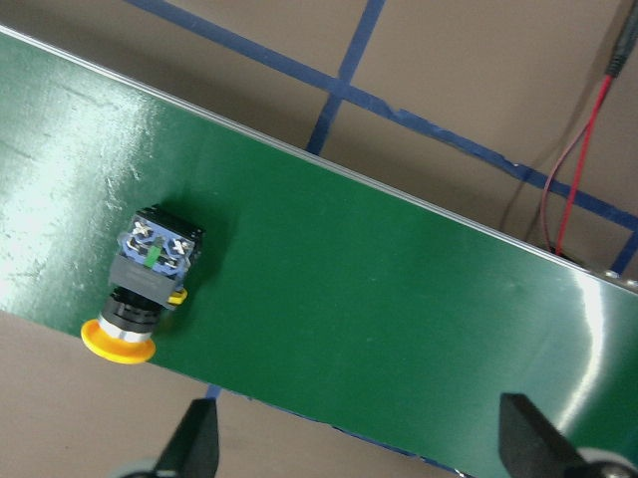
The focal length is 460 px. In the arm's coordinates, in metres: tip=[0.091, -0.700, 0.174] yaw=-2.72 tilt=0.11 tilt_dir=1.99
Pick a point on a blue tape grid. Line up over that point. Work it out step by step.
Blue tape grid: pixel (340, 89)
Going straight down, the gripper lands at: (341, 296)
Error right in the image ≈ 0.004 m
Error up in the image ≈ 0.121 m
Image right, in the arm's axes = (cos(yaw), sin(yaw)) = (cos(-2.72), sin(-2.72)) = (-0.912, -0.409)
Image up, in the arm's axes = (-sin(yaw), cos(yaw)) = (0.409, -0.912)
Move = error right * image right + error up * image up = 0.004 * (-0.912, -0.409) + 0.121 * (0.409, -0.912) = (0.046, -0.112) m
New position = tip + move = (0.091, -0.700) + (0.046, -0.112) = (0.137, -0.812) m
Distance to move = sqrt(0.046^2 + (-0.112)^2) = 0.121 m
Lined up already (within 0.02 m)? 0.121 >= 0.02, so no
